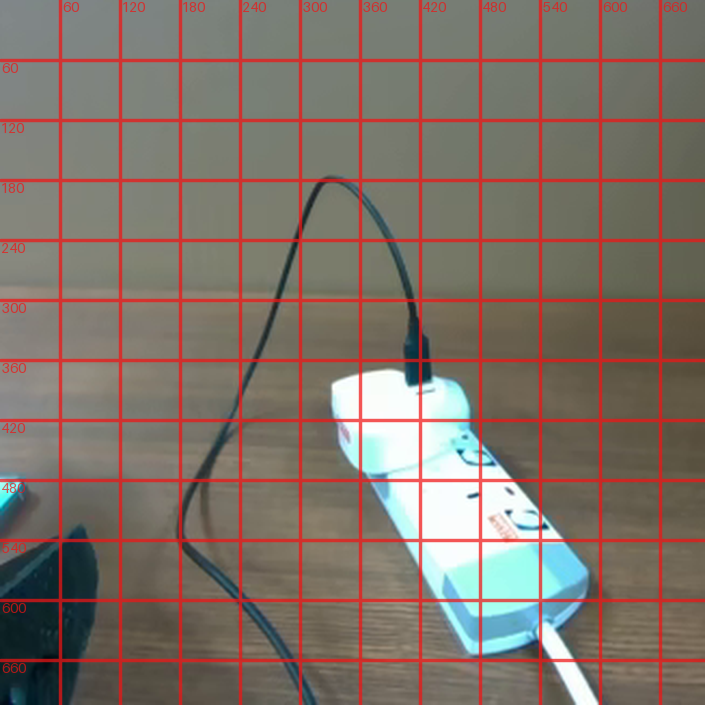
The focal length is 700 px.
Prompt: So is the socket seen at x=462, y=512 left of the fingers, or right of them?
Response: right

